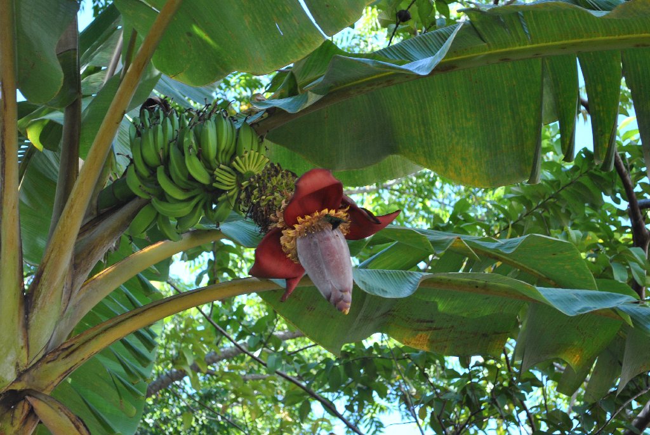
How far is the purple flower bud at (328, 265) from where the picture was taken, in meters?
Estimated at 2.145 meters.
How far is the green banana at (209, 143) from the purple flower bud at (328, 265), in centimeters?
Looks like 52.5 centimeters.
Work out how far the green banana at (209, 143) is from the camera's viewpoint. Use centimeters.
Roughly 245.9 centimeters.
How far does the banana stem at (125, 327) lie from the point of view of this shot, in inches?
About 95.1 inches.
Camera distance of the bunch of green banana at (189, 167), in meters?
The camera is 2.439 meters from the bunch of green banana at (189, 167).
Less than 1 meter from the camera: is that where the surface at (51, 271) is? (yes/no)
No.
